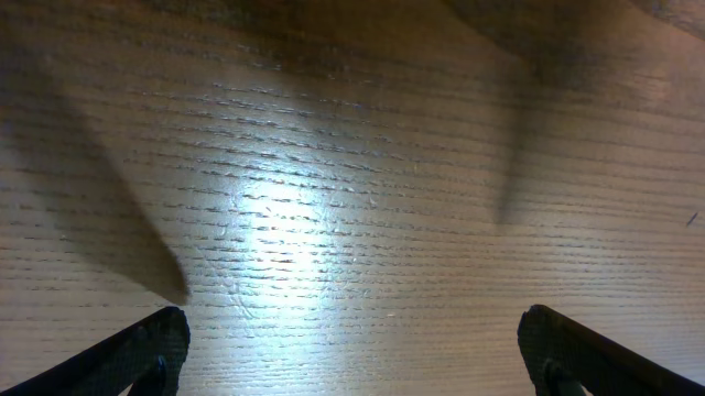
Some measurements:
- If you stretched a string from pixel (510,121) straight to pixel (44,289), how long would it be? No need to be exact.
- 5 inches
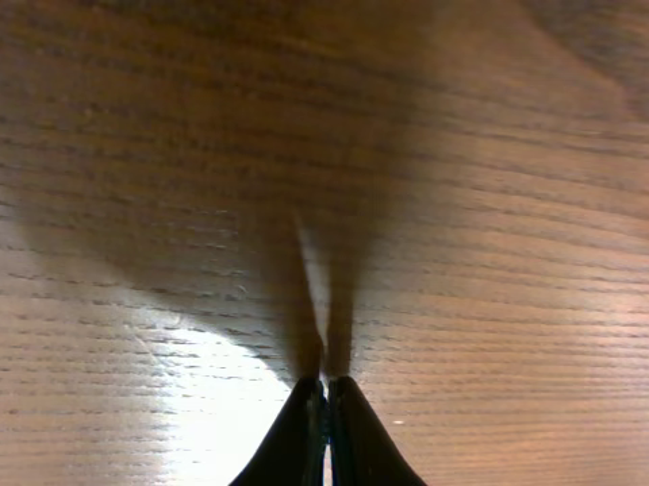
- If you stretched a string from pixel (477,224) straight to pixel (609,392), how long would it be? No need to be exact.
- 3 inches
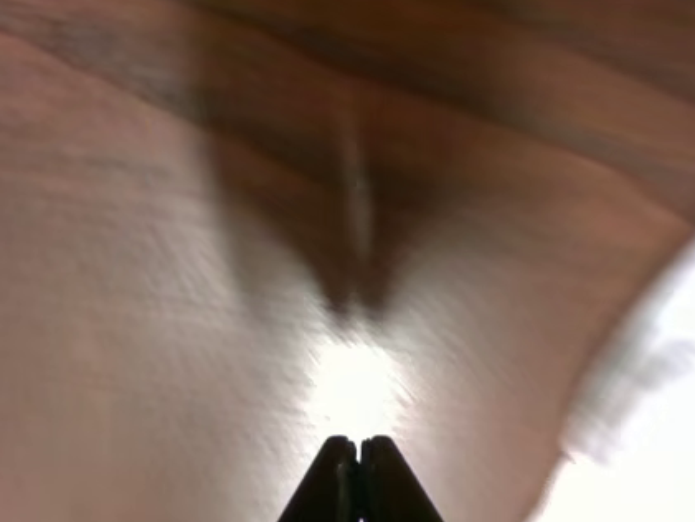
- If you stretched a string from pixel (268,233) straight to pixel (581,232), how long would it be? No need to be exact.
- 2 inches
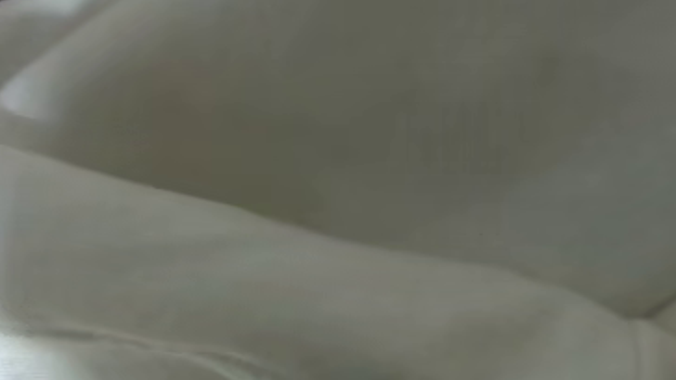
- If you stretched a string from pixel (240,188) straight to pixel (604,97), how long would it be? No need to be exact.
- 2 inches
